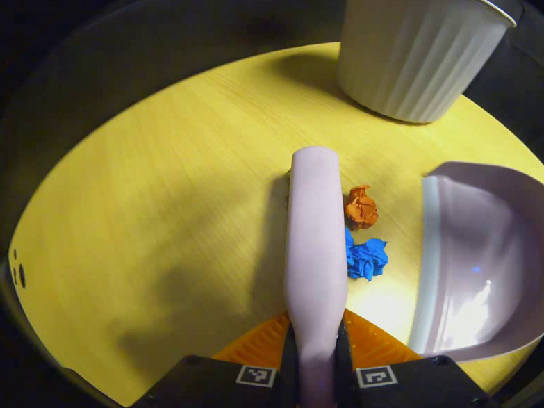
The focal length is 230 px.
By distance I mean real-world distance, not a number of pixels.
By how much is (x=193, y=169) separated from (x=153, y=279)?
0.398 feet

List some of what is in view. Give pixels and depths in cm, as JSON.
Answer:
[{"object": "worktop", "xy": [147, 201], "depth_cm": 19.8}]

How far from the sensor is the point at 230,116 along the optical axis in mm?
238

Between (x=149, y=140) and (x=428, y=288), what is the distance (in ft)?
1.113

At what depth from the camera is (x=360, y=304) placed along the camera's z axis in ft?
0.462

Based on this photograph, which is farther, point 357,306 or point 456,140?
point 456,140

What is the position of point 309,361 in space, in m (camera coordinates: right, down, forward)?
(0.013, 0.082, 0.078)

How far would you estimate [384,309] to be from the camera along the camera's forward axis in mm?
136

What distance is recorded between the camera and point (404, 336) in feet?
0.402

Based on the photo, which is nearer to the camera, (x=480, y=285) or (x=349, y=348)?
(x=349, y=348)

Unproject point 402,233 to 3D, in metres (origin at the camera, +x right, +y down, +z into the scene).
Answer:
(0.109, 0.029, 0.163)

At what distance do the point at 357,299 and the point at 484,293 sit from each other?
0.138m

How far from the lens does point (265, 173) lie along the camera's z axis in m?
0.200

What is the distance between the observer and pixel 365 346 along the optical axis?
0.248ft

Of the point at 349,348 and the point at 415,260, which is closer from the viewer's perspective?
the point at 349,348

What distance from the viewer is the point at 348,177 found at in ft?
0.627

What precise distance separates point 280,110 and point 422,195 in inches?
7.42

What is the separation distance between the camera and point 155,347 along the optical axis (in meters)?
0.136
